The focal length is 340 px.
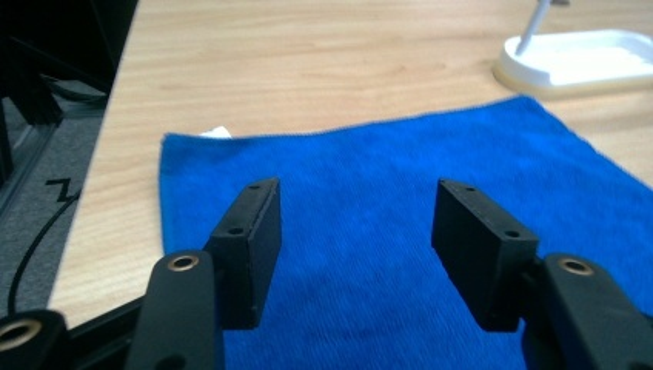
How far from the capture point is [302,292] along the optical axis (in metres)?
0.157

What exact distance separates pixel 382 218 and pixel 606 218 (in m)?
0.136

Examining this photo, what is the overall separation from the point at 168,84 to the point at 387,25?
9.79 inches

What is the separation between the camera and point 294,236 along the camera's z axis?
0.178 metres

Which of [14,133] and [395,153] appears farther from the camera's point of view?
[14,133]

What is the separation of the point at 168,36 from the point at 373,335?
0.341 meters

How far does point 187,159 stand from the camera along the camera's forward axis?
0.664 ft

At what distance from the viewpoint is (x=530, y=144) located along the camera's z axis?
0.241 m

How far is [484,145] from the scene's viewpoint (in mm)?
238

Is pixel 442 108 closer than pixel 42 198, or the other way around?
pixel 442 108

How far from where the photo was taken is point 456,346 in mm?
145

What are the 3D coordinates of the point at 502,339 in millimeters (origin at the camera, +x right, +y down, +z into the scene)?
(78, 68, 147)

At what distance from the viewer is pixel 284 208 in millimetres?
189

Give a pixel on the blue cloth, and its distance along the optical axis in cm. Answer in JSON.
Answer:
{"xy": [401, 193], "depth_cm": 20.3}

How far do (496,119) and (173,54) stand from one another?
290mm

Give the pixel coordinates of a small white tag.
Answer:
[216,131]

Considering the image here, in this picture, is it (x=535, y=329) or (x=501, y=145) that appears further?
(x=501, y=145)

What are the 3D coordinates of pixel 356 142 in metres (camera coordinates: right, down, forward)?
(0.021, -0.030, 0.233)

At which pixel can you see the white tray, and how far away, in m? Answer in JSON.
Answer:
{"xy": [578, 60], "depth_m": 0.321}

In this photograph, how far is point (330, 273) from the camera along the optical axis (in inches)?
6.47
